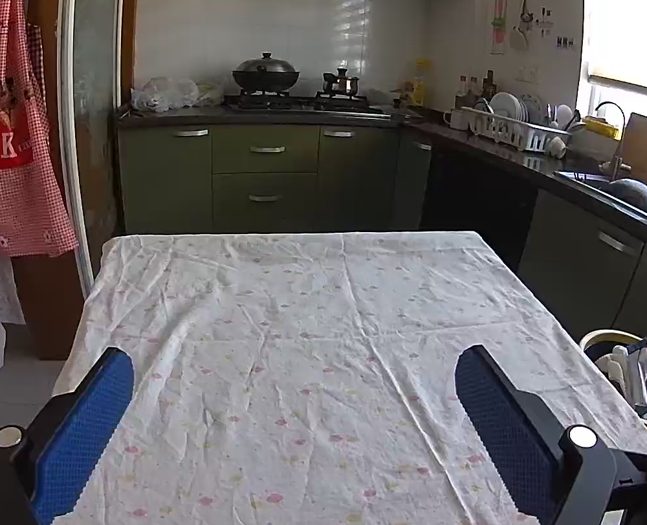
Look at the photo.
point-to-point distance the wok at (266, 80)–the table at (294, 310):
1.52m
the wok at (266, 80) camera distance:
1.69m
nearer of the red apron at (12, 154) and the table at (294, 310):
the table
